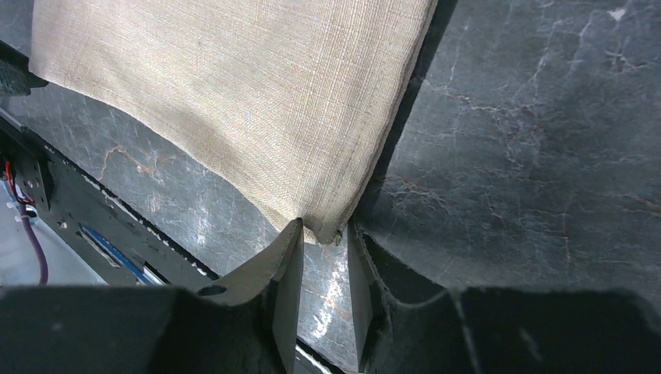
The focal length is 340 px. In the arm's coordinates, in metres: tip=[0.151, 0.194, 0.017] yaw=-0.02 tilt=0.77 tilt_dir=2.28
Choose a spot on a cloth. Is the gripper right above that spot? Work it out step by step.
Cloth: pixel (265, 81)
Where the gripper would land: (329, 223)
Error right in the image ~ -0.034 m
Error up in the image ~ 0.061 m
Image right, in the arm's axes = (cos(yaw), sin(yaw)) = (cos(-0.02), sin(-0.02)) = (1.000, -0.020)
Image up, in the arm's axes = (-sin(yaw), cos(yaw)) = (0.020, 1.000)
Move = error right * image right + error up * image up = -0.034 * (1.000, -0.020) + 0.061 * (0.020, 1.000) = (-0.033, 0.062) m
Goal = tip + move = (0.151, 0.194) + (-0.033, 0.062) = (0.118, 0.256) m
Distance to move = sqrt((-0.033)**2 + 0.062**2) = 0.070 m
Lined up (within 0.02 m)? 0.070 >= 0.02, so no
